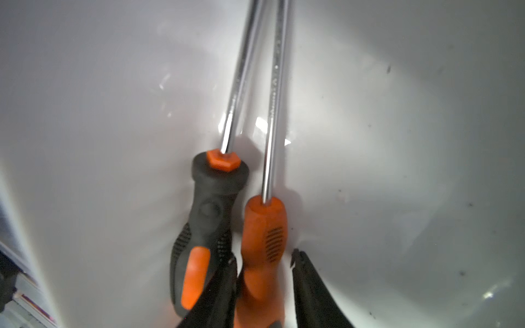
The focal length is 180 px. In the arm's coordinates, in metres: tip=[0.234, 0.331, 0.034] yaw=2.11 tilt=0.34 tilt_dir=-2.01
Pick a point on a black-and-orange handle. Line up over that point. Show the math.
Black-and-orange handle: pixel (210, 216)
Spot straight below the gripper: (263, 265)
Error right in the image ≈ -0.021 m
Error up in the image ≈ 0.029 m
Image right, in the arm's axes = (cos(yaw), sin(yaw)) = (cos(2.11), sin(2.11)) = (-0.513, 0.858)
Image up, in the arm's axes = (-sin(yaw), cos(yaw)) = (-0.858, -0.513)
Move = error right × image right + error up × image up = -0.021 × (-0.513, 0.858) + 0.029 × (-0.858, -0.513) = (-0.014, -0.033) m
Target = tip + move = (0.234, 0.331) + (-0.014, -0.033) = (0.220, 0.298) m
Distance to move = √((-0.014)² + (-0.033)²) = 0.036 m
Lined up before the move (within 0.02 m)? 0.036 ≥ 0.02, so no
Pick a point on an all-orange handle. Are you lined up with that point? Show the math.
All-orange handle: pixel (264, 241)
Spot straight below the gripper: (263, 265)
Error right in the image ≈ 0.002 m
Error up in the image ≈ 0.019 m
Image right, in the arm's axes = (cos(yaw), sin(yaw)) = (cos(2.11), sin(2.11)) = (-0.513, 0.858)
Image up, in the arm's axes = (-sin(yaw), cos(yaw)) = (-0.858, -0.513)
Move = error right × image right + error up × image up = 0.002 × (-0.513, 0.858) + 0.019 × (-0.858, -0.513) = (-0.017, -0.008) m
Target = tip + move = (0.234, 0.331) + (-0.017, -0.008) = (0.217, 0.323) m
Distance to move = √((-0.017)² + (-0.008)²) = 0.019 m
Lined up (within 0.02 m)? 0.019 < 0.02, so yes
